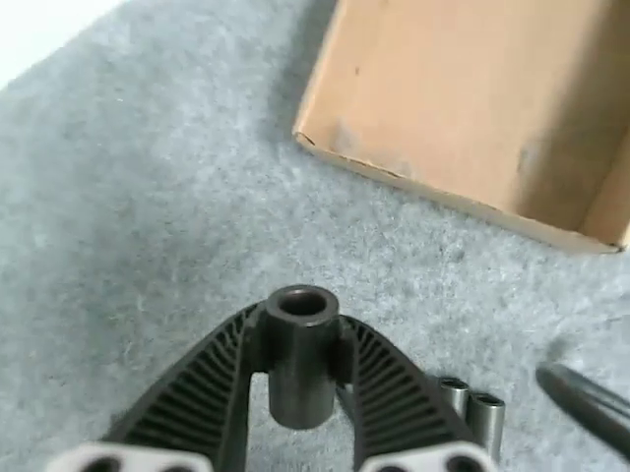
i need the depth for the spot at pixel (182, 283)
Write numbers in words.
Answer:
two hundred seventy-seven millimetres
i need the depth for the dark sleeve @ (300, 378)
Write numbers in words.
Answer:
one hundred seventeen millimetres
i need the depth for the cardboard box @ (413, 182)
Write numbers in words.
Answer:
two hundred thirteen millimetres
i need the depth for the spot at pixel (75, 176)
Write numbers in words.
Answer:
two hundred ninety-eight millimetres
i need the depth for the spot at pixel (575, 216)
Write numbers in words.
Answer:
two hundred twenty-four millimetres
